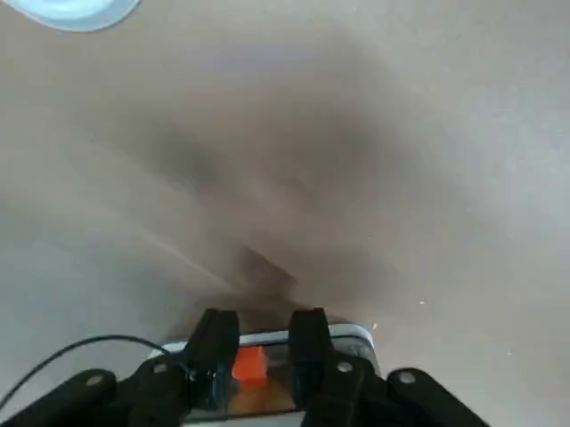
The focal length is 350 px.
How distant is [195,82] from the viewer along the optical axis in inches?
5.09

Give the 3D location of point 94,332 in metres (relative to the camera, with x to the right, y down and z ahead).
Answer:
(-0.111, 0.066, 0.196)

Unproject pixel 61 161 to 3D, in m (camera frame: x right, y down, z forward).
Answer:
(-0.096, -0.024, 0.145)

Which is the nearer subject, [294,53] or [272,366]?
[294,53]

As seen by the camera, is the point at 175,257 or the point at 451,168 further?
the point at 175,257

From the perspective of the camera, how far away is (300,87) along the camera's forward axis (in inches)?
5.14

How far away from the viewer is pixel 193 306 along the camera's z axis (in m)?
0.187

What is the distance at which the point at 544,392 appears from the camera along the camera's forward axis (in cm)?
22.7

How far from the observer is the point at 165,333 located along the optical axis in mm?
197

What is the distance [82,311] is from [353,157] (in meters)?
0.166

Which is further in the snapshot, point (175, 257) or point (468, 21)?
point (175, 257)

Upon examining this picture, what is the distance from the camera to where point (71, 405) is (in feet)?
0.274

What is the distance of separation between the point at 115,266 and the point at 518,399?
0.882 ft

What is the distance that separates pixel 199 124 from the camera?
0.138 meters

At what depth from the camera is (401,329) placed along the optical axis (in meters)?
0.197

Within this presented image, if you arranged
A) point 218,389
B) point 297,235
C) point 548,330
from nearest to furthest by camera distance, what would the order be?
point 218,389
point 297,235
point 548,330

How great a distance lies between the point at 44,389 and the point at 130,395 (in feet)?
0.610

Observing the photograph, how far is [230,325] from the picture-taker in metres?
0.128

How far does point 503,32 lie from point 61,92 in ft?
0.541

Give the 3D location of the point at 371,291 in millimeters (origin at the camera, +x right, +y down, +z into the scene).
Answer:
(44, 39, 182)

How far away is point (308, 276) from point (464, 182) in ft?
0.279

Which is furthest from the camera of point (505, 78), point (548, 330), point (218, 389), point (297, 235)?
point (548, 330)

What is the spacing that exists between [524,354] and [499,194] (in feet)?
0.392
